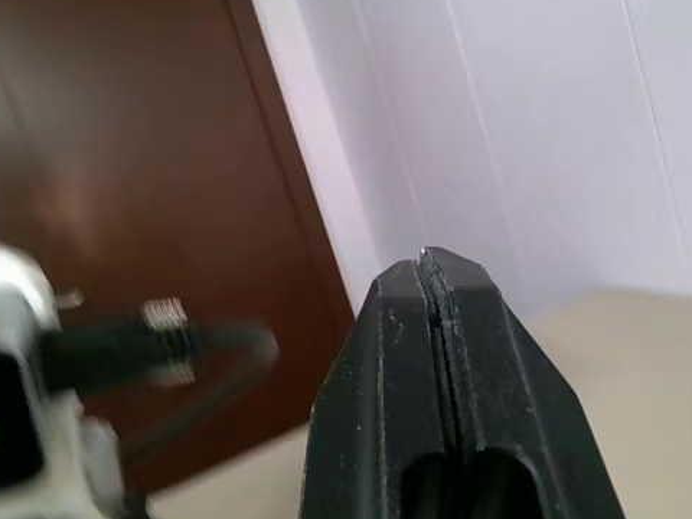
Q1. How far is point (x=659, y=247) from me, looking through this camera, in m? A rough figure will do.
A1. The distance from the camera to point (x=659, y=247) is 0.75 meters.

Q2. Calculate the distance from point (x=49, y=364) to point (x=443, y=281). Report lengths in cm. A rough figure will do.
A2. Point (x=49, y=364) and point (x=443, y=281) are 10 centimeters apart.

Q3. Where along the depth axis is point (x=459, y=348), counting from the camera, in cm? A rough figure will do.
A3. From the lens, point (x=459, y=348) is about 7 centimeters away.

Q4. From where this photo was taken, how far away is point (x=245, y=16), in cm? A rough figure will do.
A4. Seen from the camera, point (x=245, y=16) lies at a depth of 136 centimeters.

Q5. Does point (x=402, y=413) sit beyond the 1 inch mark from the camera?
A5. Yes

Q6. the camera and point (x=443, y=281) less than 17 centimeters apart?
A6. Yes

